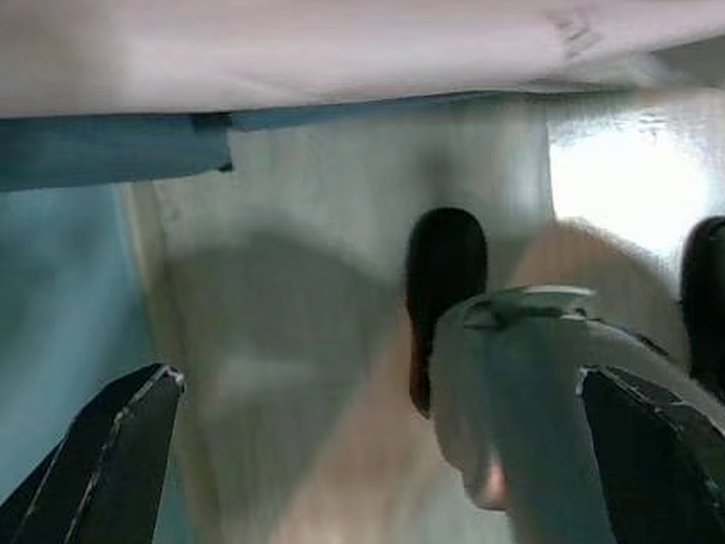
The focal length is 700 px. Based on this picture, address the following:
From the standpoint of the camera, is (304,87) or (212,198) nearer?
(304,87)

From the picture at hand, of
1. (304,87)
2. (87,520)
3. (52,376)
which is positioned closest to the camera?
(87,520)

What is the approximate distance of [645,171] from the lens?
0.642 metres

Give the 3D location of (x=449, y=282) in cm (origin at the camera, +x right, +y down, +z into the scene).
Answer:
(7.9, 1.0, 63.6)

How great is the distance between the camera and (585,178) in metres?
0.649

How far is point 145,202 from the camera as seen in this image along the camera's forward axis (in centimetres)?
60.0

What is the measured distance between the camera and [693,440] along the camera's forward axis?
0.285 feet

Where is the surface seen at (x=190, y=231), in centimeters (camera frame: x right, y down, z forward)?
(-16.4, -3.9, 65.3)

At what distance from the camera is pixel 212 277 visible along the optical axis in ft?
2.158

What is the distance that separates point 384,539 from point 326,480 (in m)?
0.085

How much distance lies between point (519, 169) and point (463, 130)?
60mm

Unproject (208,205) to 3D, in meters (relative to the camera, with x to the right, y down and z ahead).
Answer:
(-0.144, -0.062, 0.646)

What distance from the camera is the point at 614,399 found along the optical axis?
0.348 feet

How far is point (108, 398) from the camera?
0.311 ft

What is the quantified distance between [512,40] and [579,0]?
1.7 centimetres

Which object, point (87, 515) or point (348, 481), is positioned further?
point (348, 481)

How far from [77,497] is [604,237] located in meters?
0.634

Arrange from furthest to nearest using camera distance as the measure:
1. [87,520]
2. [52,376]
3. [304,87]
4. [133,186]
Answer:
[133,186] → [52,376] → [304,87] → [87,520]

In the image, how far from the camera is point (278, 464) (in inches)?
27.24

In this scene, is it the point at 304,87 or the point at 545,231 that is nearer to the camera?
the point at 304,87

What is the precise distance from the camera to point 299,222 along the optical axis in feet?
2.121

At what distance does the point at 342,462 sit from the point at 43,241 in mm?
382
